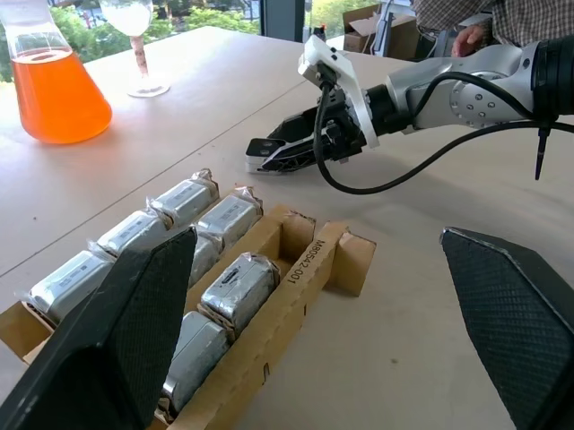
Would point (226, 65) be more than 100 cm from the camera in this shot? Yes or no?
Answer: No
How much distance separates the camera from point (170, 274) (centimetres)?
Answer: Approximately 8.3 cm
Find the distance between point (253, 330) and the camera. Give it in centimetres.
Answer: Approximately 19.5 cm
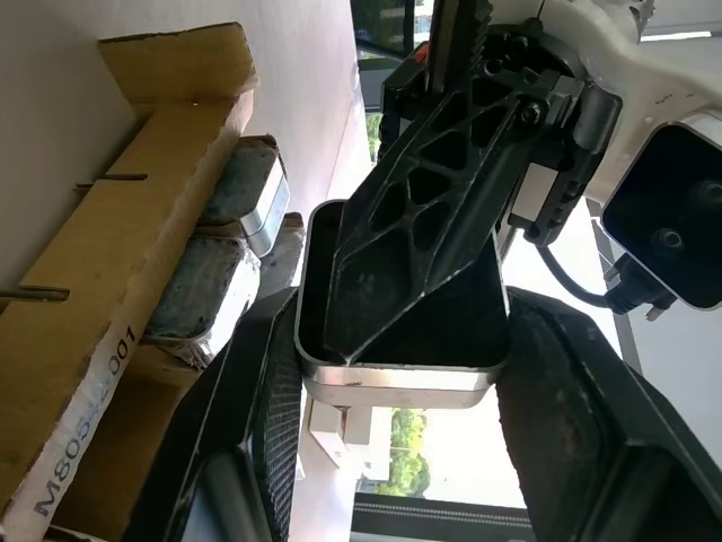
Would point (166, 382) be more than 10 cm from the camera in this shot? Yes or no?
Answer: Yes
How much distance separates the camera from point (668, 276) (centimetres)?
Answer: Approximately 12.3 cm
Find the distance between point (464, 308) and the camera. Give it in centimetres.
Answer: Approximately 8.5 cm
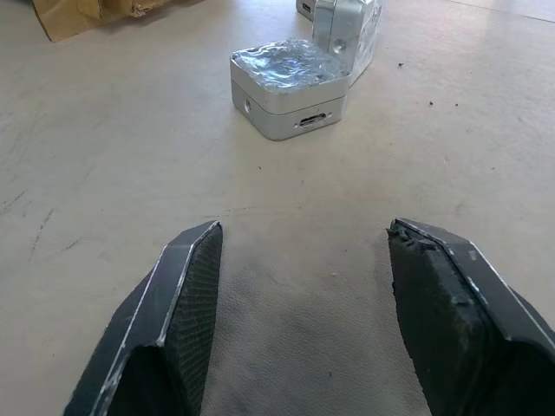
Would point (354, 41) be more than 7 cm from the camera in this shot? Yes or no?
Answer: Yes
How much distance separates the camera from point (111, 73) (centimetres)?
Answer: Approximately 18.2 cm
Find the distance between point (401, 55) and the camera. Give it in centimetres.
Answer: Approximately 20.0 cm
